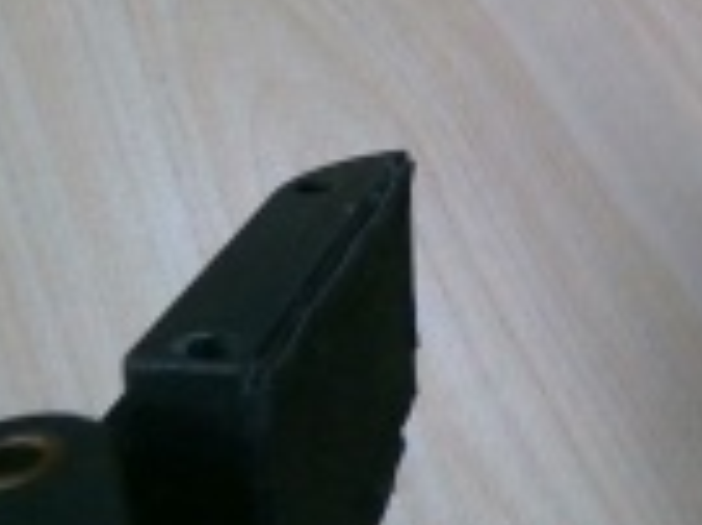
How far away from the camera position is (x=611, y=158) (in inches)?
6.29

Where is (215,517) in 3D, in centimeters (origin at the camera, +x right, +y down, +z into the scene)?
(-0.8, 1.5, 7.4)

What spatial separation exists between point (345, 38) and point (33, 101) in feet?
0.188

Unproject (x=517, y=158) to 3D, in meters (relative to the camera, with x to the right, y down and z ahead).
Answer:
(0.024, -0.015, 0.166)

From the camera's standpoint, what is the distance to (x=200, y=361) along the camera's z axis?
0.073 meters

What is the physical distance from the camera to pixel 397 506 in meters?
0.160

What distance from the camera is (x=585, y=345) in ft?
0.506

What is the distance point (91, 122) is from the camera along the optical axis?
0.664ft

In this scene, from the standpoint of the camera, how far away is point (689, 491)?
14.3 cm

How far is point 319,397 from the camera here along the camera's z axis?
80 mm

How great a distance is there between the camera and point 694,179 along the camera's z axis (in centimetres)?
15.3

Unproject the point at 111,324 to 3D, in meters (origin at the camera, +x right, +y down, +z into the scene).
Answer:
(-0.035, 0.009, 0.189)

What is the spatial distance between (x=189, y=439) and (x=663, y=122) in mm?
105

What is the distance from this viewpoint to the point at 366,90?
0.181m

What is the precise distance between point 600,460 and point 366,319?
7.1 centimetres

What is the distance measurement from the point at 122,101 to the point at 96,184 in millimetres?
15
